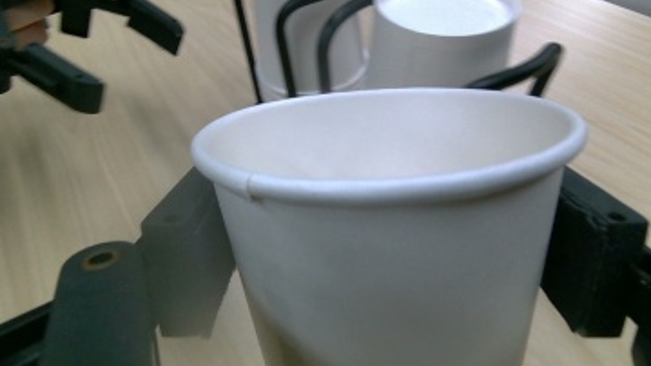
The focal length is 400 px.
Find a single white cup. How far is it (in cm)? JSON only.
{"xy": [392, 223], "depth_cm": 4.9}
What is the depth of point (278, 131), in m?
0.09
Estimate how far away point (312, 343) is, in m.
0.06
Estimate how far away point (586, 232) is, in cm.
6.8
